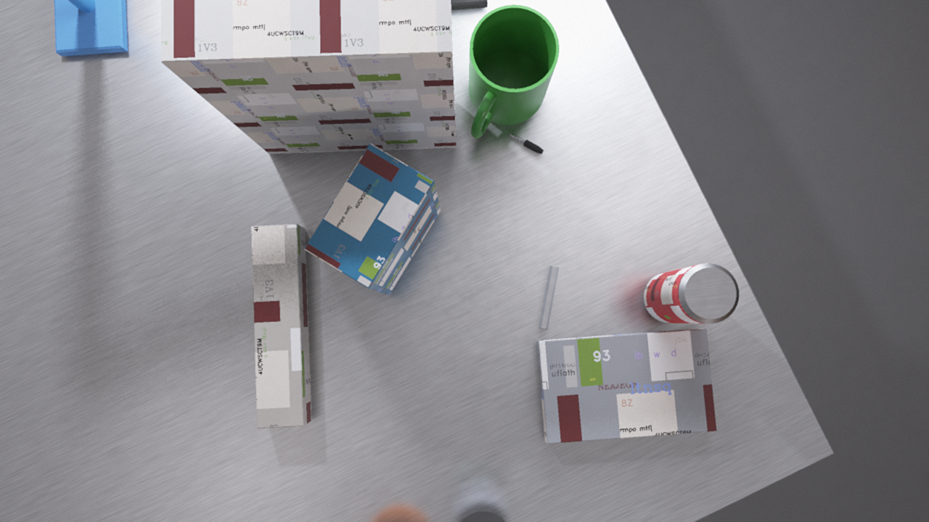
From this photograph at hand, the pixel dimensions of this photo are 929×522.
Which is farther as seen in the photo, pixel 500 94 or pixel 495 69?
pixel 495 69

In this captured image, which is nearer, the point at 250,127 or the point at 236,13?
the point at 236,13

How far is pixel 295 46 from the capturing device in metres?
0.507

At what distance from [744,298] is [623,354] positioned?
14.7 centimetres

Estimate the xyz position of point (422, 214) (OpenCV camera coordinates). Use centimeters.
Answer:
(-3.8, -4.2, 65.9)

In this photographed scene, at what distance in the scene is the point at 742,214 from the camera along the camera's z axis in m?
1.501

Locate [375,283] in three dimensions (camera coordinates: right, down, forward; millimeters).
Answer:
(-76, 19, 629)

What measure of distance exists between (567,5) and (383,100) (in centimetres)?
29.8

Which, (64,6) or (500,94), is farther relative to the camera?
(64,6)

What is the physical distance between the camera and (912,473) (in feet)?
4.792

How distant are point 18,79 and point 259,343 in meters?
0.396

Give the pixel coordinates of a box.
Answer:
(281, 326)

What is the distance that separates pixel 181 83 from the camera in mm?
793

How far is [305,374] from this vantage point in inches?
29.44

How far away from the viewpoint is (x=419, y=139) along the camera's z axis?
0.746 meters

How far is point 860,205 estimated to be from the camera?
1503mm

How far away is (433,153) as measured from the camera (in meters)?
0.787

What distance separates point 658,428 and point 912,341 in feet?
3.350
